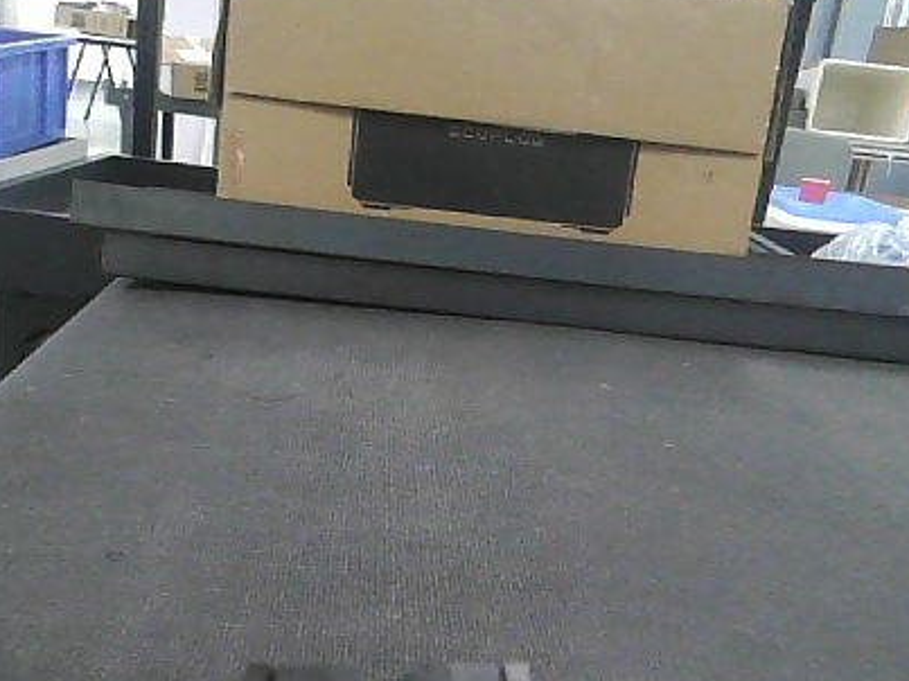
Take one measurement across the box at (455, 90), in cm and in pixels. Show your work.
Physical size ≈ 45.3 cm
Edge pixels: (220, 63), (766, 127)
Apparent size = sqrt((766 - 220)^2 + (127 - 63)^2) = 550 px
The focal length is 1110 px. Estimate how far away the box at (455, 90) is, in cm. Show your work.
Depth = focal length * physical size / apparent size = 1110 * 45.3 / 550 = 91.4 cm
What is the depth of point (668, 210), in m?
0.939
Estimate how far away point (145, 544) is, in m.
0.502
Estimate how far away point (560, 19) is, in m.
0.897
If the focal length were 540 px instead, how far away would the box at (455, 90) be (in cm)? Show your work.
Depth = focal length * physical size / apparent size = 540 * 45.3 / 550 = 44.5 cm
